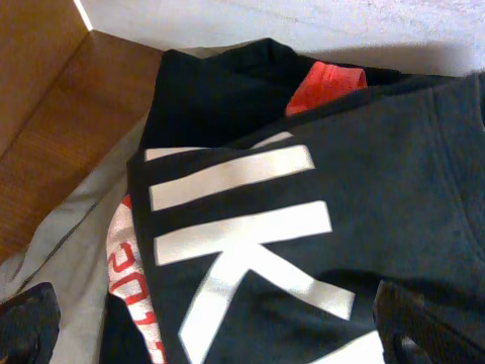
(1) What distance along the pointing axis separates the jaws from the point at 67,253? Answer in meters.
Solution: Still 0.128 m.
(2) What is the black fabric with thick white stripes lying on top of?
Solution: Other pieces of fabric
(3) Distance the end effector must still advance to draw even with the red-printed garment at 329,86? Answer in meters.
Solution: 0.162 m more.
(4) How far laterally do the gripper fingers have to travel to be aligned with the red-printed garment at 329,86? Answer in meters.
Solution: I'd say 0.076 m right.
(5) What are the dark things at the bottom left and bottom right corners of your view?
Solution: Your gripper's fingertips
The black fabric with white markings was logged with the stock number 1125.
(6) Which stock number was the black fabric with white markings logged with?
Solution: It was logged with stock number 1125.
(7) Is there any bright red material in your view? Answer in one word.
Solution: Yes
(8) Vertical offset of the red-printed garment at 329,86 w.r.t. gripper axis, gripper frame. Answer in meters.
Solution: Target offset 0.032 m up.
